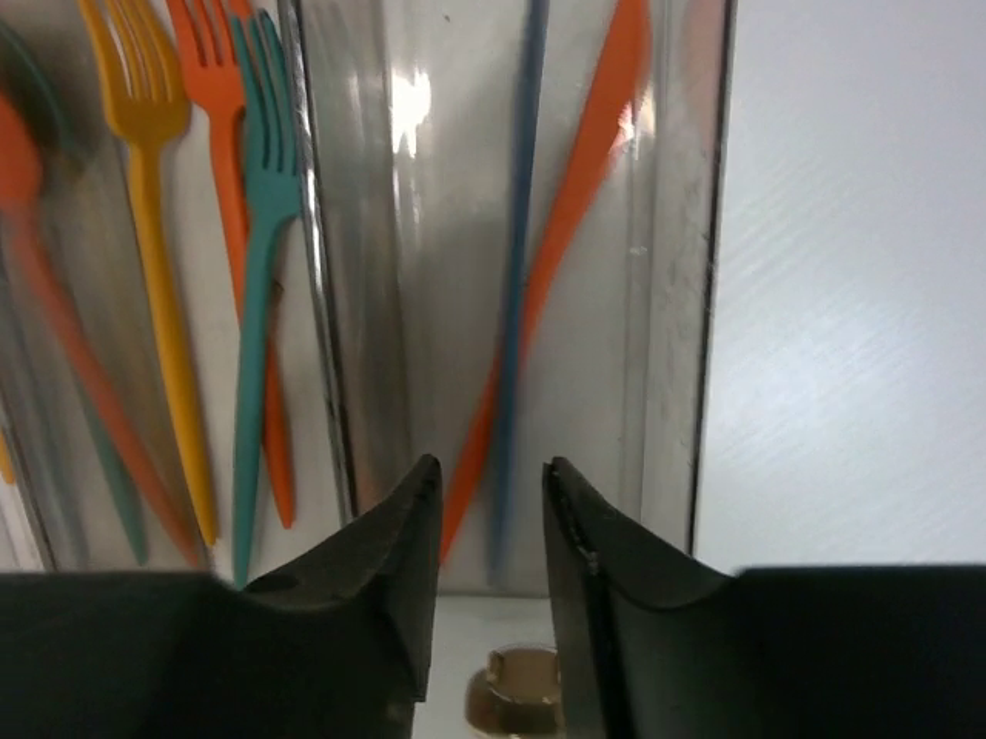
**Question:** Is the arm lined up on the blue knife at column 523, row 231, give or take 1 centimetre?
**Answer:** No.

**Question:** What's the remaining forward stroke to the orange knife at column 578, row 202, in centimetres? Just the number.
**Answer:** 6.5

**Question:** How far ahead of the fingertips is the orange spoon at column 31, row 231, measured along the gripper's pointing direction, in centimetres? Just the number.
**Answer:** 6.5

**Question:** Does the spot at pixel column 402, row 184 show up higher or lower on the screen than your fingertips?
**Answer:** Higher.

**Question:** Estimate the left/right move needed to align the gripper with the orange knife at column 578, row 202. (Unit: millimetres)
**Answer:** 24 to the right

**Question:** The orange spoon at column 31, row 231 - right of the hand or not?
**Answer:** No.

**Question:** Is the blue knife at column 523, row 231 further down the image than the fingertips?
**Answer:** No.

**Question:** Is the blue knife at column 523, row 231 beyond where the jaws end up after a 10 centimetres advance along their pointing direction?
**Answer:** No.

